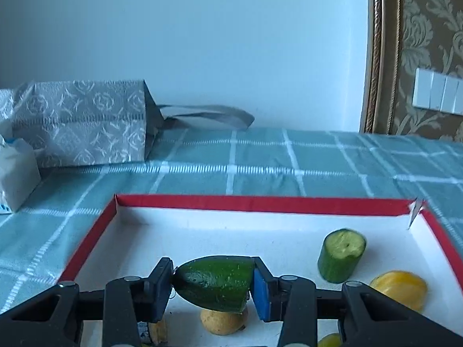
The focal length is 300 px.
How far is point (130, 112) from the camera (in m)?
0.397
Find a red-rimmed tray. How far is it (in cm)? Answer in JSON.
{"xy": [253, 202], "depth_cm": 27.7}
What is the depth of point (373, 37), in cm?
46.5
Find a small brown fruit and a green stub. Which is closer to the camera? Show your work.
Small brown fruit: pixel (223, 321), depth ≈ 17.4 cm
Green stub: pixel (340, 254), depth ≈ 20.3 cm
Comparison: 17.4 < 20.3
Closer to the camera: small brown fruit
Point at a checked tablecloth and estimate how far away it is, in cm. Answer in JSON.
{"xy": [332, 159], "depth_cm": 41.6}
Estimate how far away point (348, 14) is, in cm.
51.5
